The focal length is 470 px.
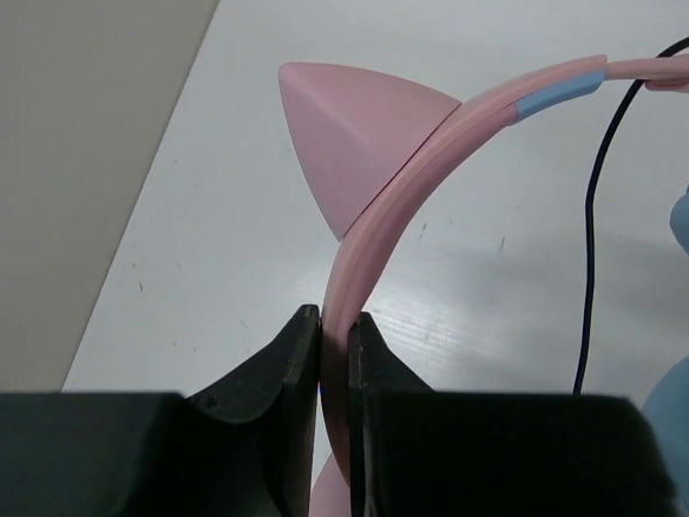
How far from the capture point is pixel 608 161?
1.131 feet

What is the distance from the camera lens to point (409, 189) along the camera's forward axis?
109 millimetres

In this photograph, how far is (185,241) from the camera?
45.8cm

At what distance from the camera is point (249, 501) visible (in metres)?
0.060

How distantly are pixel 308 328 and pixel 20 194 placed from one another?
0.378 meters

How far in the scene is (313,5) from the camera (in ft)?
1.531

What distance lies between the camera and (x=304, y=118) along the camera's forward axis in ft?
0.398

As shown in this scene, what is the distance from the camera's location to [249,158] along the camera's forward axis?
0.453 meters

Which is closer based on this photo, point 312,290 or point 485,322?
point 485,322

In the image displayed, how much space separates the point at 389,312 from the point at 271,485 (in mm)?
316

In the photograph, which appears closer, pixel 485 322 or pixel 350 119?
pixel 350 119

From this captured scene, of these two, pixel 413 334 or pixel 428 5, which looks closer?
pixel 413 334

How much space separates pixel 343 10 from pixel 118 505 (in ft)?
1.626

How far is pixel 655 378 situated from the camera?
1.005 ft

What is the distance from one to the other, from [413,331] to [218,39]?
0.371 m

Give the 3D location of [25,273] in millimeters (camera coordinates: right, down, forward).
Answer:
(-281, 13, 409)

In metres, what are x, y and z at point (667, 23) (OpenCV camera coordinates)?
(0.249, -0.181, 0.351)

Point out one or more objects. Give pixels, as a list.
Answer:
- band (384, 221)
